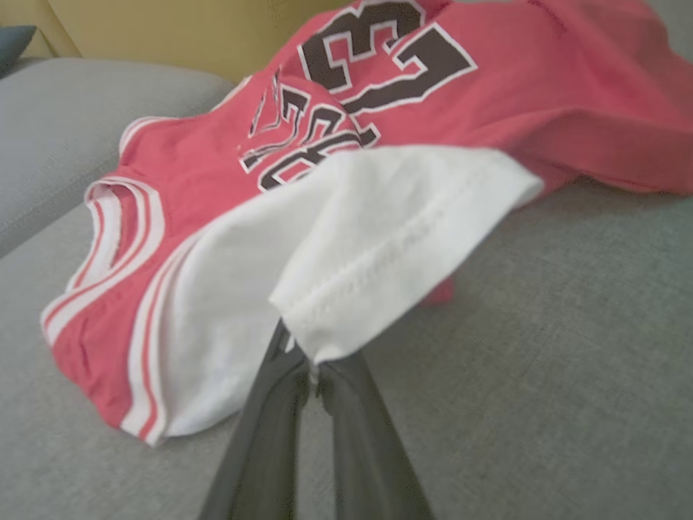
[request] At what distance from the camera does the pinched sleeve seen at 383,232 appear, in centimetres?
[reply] 8.5 cm, roughly.
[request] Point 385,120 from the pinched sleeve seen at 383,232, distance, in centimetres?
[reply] Roughly 12.0 cm in a straight line.
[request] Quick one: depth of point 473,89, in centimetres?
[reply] The camera is 17.6 cm from point 473,89.
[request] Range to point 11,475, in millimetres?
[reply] About 116 mm from the camera.
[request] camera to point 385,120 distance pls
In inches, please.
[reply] 7.3 in.
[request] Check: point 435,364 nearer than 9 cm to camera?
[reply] nope
